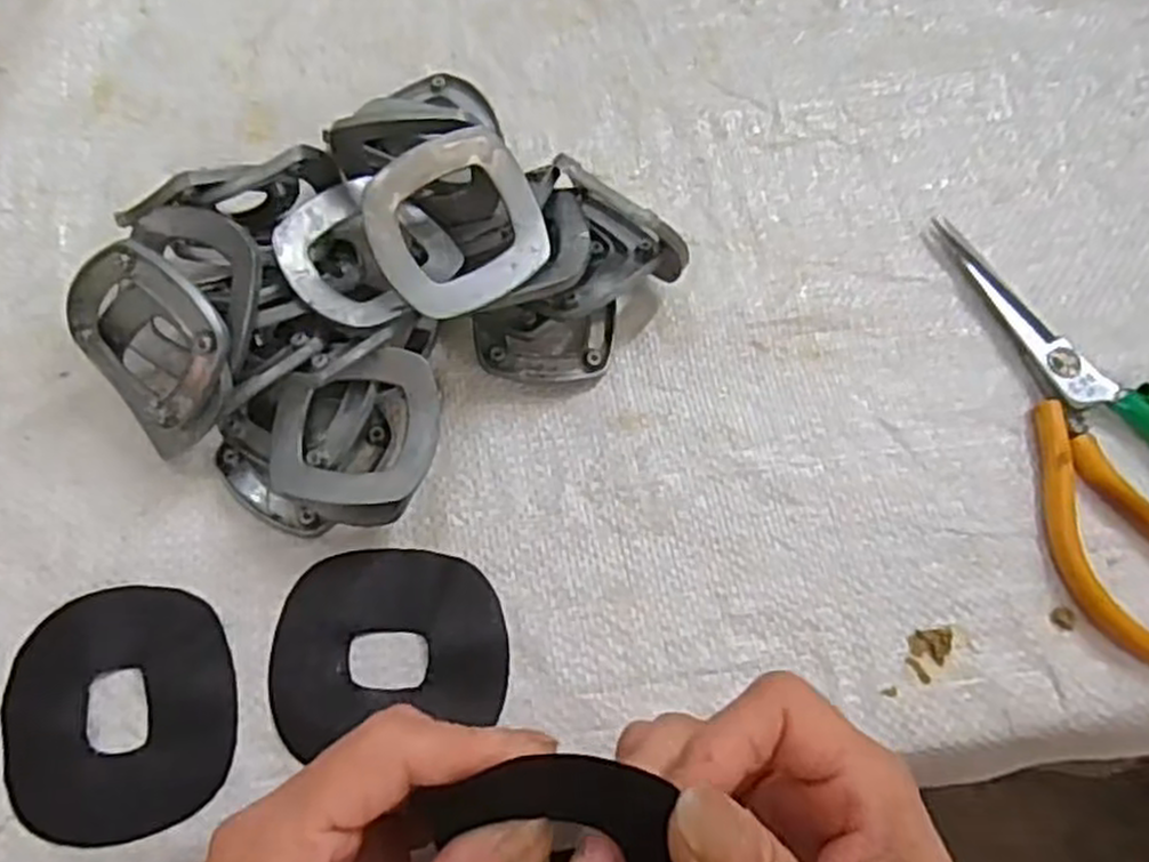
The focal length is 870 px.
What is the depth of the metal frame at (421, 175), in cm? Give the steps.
Edges: (412, 148), (495, 301)
Real size: about 6.1 cm
Apparent size = sqrt((495 - 412)^2 + (301 - 148)^2) = 174 px
Distance from the camera = focal length * real size / apparent size = 870 * 6.1 / 174 = 30.5 cm
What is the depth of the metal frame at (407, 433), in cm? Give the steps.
Edges: (271, 428), (439, 428)
Real size: about 5.9 cm
Apparent size = 439 - 271 = 168 px
Distance from the camera = focal length * real size / apparent size = 870 * 5.9 / 168 = 30.6 cm
